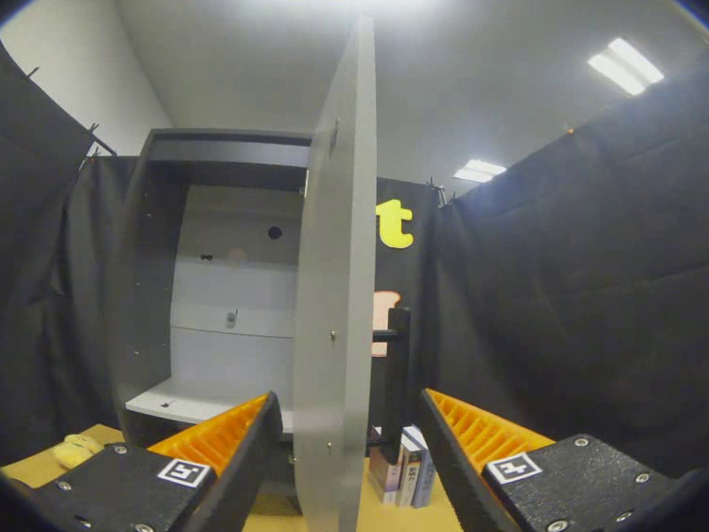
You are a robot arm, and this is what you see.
Seen from the camera, of pixel x=217, y=241 and pixel x=294, y=122 the further one is pixel x=294, y=122.
Judging by eye, pixel x=217, y=45 is 150 cm from the camera.
The distance from the camera to pixel x=432, y=103 is 219 cm.
Between pixel x=193, y=325 and pixel x=507, y=295, the nearer to the camera turns out to be pixel x=193, y=325.
In this image, the depth of pixel x=415, y=111 is roughly 233 cm.
